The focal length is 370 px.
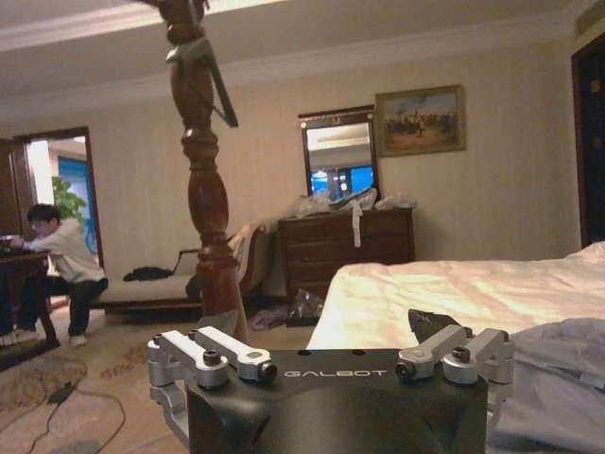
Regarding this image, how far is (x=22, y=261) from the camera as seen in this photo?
2836 millimetres

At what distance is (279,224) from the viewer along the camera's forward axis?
3.39 meters

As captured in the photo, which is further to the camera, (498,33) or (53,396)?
(498,33)

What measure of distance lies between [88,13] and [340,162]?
2460 mm

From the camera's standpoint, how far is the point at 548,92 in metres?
3.48

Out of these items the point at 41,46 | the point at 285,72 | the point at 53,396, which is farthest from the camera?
the point at 285,72

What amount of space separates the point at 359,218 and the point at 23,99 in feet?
13.37

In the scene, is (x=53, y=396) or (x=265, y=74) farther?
(x=265, y=74)

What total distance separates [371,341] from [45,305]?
10.782 feet

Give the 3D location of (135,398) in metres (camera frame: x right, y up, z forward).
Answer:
(-0.915, -0.909, 2.020)

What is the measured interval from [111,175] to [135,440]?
10.768 feet

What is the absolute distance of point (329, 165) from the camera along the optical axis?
375.4 cm

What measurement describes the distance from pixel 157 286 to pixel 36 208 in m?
1.16

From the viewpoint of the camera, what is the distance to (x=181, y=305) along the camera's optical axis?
10.703 feet

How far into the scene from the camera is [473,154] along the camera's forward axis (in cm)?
360.4

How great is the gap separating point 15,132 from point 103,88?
4.025 feet

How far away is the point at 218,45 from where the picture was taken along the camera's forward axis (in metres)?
3.41

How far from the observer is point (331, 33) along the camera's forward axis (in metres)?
3.42

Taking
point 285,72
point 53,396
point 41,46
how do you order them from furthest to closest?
point 285,72, point 41,46, point 53,396

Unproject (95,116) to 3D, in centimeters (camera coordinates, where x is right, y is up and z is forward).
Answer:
(-231.3, 128.3, 412.9)

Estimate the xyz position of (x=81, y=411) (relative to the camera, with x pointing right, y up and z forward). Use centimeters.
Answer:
(-115.3, -93.5, 192.3)

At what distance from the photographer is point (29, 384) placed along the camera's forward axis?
2.33 metres
